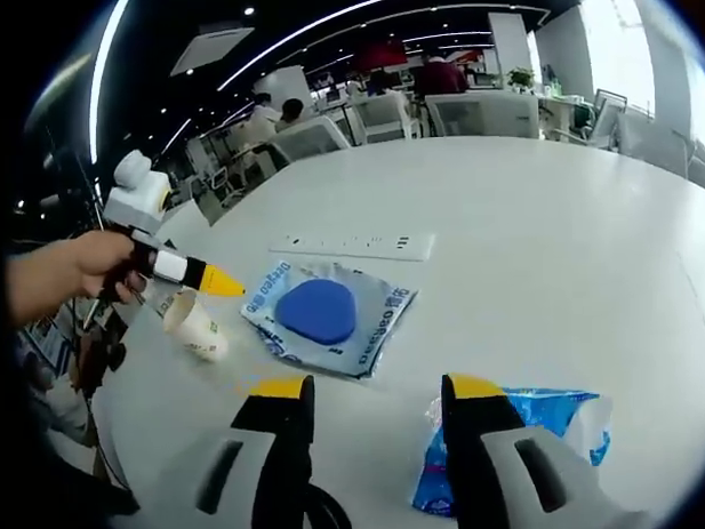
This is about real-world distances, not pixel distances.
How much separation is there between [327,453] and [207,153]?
18.688 ft

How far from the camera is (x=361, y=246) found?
361 millimetres

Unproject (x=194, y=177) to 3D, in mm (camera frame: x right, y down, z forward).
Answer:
(-3333, -1808, 4056)

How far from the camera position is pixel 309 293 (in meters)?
0.291

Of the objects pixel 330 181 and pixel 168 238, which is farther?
pixel 168 238

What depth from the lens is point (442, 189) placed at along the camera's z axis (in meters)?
0.418

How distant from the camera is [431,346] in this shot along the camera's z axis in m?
0.209

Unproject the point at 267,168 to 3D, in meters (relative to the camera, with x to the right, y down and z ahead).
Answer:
(-1.431, -1.592, 3.655)

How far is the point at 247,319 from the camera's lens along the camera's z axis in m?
0.290

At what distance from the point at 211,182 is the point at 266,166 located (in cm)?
123.0

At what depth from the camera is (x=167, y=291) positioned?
7.85 inches

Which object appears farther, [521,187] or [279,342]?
[521,187]

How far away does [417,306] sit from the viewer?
24.8 cm

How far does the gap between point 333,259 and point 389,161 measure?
0.402m

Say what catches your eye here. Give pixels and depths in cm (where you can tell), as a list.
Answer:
- tipped paper cup [198,325]: 25.2 cm
- white power strip [358,245]: 36.6 cm
- black cable coil [320,519]
- blue tissue pack [546,410]: 10.9 cm

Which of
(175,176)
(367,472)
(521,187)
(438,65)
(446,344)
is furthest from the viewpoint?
(175,176)

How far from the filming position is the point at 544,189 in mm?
326
